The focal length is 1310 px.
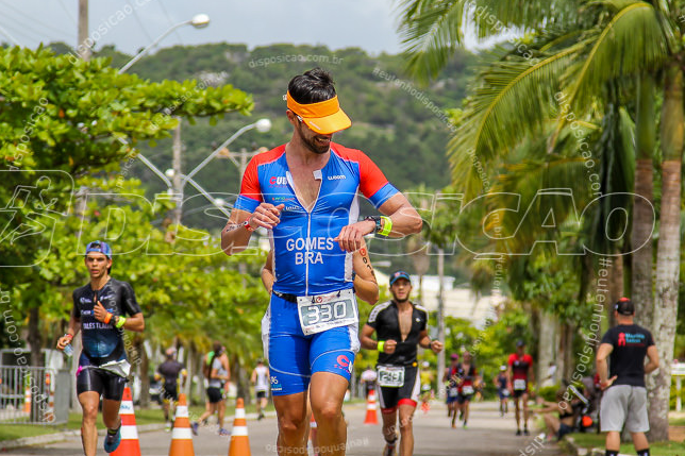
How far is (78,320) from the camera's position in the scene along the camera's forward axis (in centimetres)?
1171

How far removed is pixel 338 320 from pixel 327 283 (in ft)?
0.62

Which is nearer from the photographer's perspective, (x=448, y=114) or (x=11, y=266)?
(x=11, y=266)

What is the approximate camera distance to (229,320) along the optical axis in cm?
4865

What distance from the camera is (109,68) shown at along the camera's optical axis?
18.9 m

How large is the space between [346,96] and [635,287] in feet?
81.9

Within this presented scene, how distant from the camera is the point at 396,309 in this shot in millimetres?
12859

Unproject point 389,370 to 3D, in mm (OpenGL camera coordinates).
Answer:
(452, -1361, -12541)

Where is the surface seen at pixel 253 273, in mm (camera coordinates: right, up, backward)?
(-4049, -2085, -59813)

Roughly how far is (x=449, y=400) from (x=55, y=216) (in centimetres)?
1964

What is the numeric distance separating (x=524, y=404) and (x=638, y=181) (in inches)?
383

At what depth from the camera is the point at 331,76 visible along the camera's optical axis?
653 centimetres

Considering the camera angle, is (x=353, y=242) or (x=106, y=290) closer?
(x=353, y=242)

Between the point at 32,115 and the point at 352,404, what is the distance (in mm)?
60083

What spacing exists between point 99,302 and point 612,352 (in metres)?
6.26

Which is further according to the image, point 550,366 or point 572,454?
point 550,366

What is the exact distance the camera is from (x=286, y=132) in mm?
52326

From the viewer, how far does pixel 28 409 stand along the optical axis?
29365 mm

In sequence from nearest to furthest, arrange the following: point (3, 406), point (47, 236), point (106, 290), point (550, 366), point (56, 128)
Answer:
point (106, 290), point (56, 128), point (47, 236), point (3, 406), point (550, 366)

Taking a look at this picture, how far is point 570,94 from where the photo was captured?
1743 centimetres

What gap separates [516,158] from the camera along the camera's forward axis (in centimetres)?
2828

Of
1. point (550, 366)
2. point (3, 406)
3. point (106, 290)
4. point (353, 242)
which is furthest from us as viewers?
point (550, 366)

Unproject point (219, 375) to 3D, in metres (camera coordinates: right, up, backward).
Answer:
(-2.67, -3.21, -28.41)
